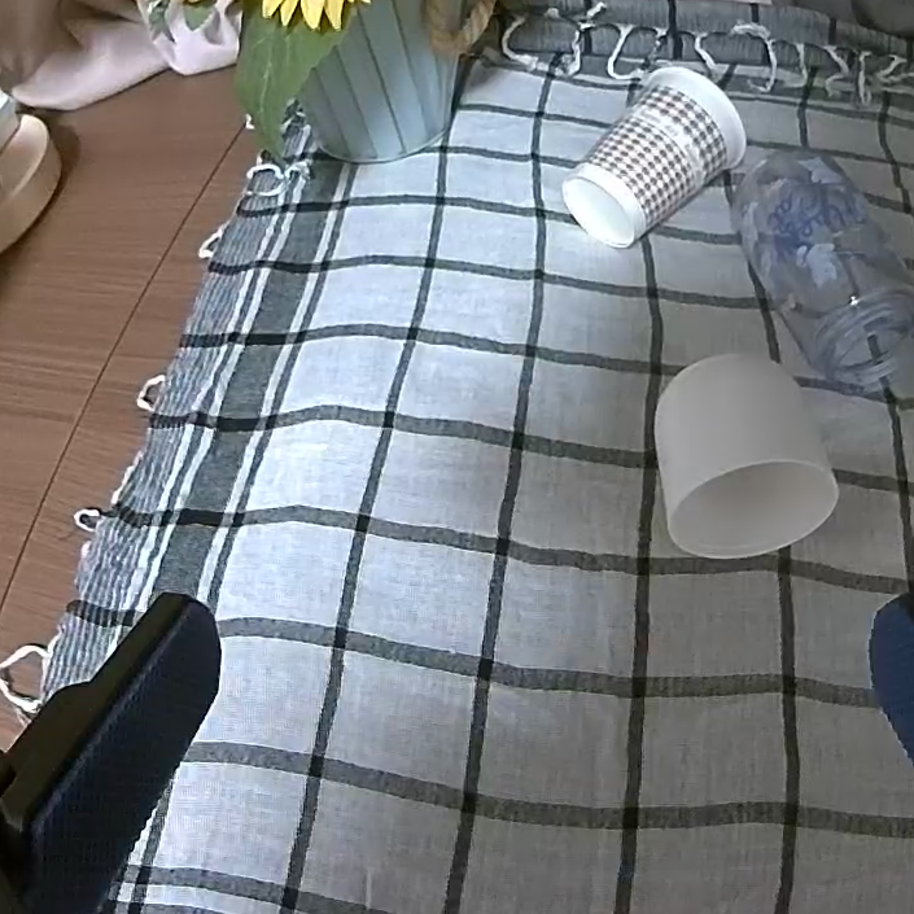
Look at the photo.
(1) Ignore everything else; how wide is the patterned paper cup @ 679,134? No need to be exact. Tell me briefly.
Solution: Measured across, the patterned paper cup @ 679,134 comes to 2 inches.
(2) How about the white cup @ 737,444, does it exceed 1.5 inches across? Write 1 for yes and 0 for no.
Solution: 1
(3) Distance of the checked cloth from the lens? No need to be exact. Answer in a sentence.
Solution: The distance between the camera and the checked cloth comes out to 10 inches.
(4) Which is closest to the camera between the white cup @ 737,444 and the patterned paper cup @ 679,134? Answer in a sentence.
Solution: Between the white cup @ 737,444 and the patterned paper cup @ 679,134, the lens is nearest to the white cup.
